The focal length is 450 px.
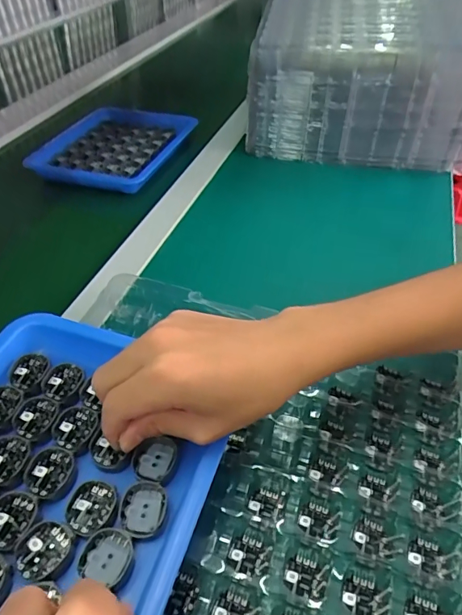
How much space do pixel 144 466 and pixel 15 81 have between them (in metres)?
1.282

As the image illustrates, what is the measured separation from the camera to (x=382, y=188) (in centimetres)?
64.3

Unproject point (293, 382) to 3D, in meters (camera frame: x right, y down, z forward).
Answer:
(0.034, 0.041, 0.242)

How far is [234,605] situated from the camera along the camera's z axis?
0.244 m

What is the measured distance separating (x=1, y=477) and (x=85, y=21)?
5.259 ft

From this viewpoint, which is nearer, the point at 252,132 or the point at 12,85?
the point at 252,132

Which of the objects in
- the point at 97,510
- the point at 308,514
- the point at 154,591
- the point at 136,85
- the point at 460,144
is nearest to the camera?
the point at 154,591

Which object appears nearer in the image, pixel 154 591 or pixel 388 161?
pixel 154 591

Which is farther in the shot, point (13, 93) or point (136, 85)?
point (136, 85)

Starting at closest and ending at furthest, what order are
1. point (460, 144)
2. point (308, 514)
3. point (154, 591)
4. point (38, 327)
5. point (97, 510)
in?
point (154, 591) → point (97, 510) → point (308, 514) → point (38, 327) → point (460, 144)

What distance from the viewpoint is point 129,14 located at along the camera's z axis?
1599 millimetres

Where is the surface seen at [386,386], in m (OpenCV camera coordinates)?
(0.119, 0.060, 0.344)

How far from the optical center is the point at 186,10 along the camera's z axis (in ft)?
6.529

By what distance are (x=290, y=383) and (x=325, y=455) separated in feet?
0.306

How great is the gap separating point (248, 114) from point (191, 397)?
48.9 cm

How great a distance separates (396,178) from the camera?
632 millimetres

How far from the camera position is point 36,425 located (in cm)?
28.2

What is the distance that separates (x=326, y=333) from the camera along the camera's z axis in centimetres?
25.9

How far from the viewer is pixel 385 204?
66.5 centimetres

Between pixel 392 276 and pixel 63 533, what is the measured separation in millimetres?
705

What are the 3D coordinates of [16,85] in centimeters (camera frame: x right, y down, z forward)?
(-57.8, -60.0, 121.6)

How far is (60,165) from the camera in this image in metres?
0.608

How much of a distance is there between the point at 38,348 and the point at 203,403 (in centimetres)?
15.4
